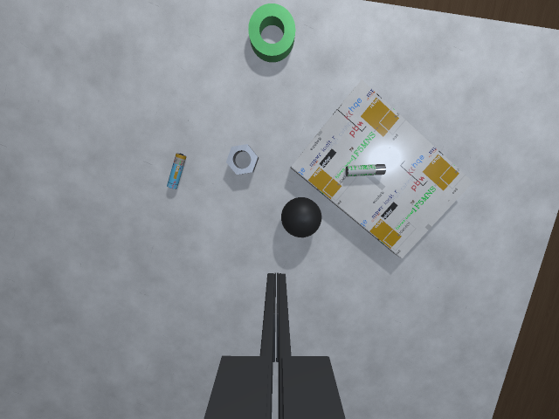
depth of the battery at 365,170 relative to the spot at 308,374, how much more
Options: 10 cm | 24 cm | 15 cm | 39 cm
24 cm

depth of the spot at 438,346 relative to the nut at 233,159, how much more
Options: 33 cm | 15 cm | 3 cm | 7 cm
7 cm

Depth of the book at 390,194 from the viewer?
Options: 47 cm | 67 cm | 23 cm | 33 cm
33 cm

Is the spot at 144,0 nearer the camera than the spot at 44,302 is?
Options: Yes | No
Yes

